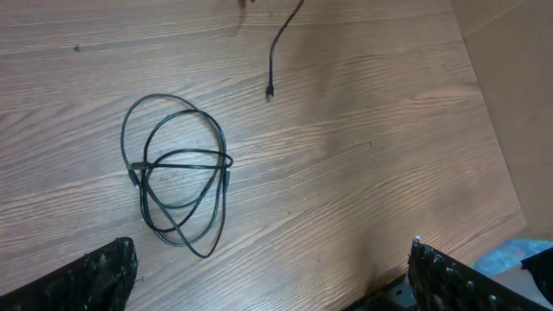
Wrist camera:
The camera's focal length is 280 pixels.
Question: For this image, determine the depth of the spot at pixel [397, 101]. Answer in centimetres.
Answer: Estimated at 67.0 centimetres.

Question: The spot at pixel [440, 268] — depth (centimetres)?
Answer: That's 7.9 centimetres.

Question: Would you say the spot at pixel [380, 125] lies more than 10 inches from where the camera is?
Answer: Yes.

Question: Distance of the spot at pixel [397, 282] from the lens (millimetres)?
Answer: About 583 millimetres.

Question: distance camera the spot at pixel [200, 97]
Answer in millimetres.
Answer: Roughly 503 millimetres.

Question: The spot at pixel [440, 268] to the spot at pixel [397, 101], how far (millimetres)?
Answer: I get 659 millimetres.

